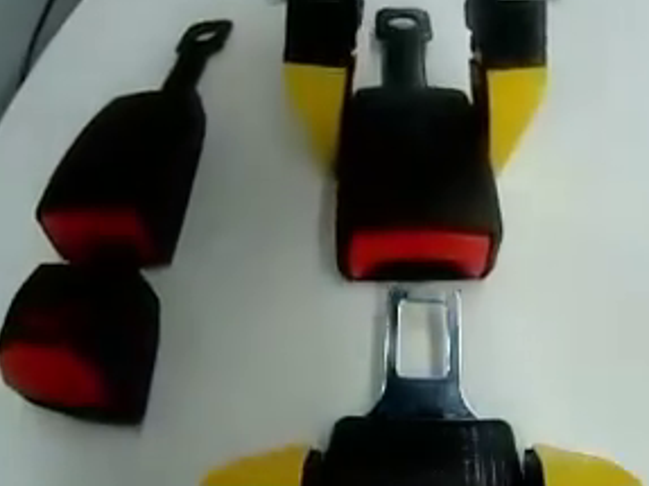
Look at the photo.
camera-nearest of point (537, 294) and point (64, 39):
point (537, 294)
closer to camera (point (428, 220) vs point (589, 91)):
point (428, 220)
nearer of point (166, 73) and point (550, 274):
point (550, 274)
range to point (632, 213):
17 cm
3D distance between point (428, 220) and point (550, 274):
6 cm
